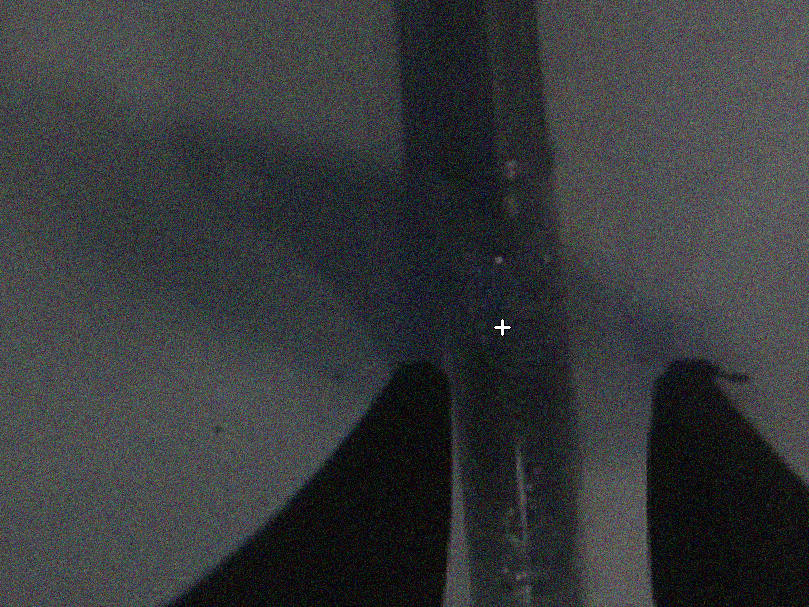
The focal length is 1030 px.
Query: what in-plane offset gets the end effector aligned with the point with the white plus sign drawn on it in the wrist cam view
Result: 6 millimetres to the left; 11 millimetres up.
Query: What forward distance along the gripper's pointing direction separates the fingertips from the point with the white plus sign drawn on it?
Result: 6 millimetres.
